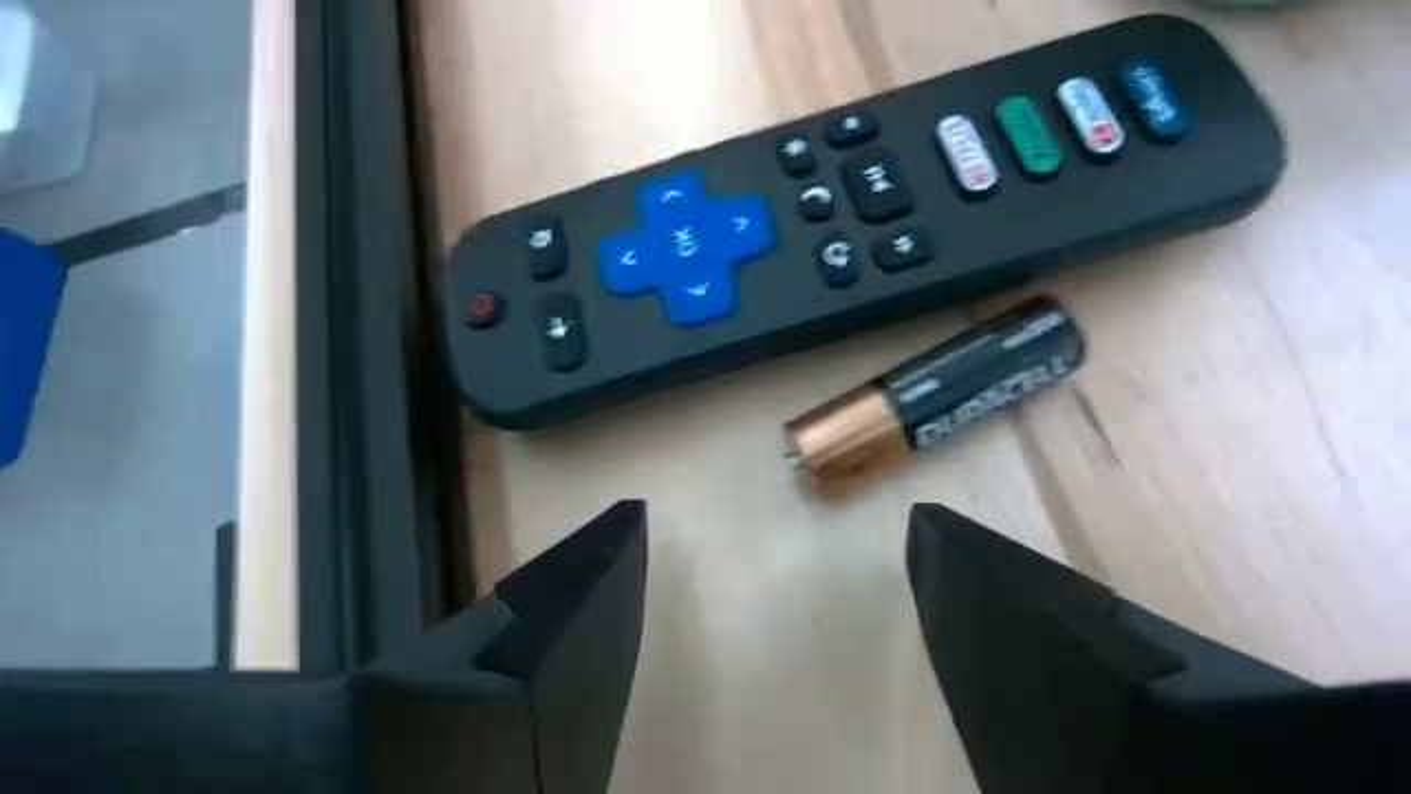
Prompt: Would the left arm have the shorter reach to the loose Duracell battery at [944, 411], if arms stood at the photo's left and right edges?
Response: no

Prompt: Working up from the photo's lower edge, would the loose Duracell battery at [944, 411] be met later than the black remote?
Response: no

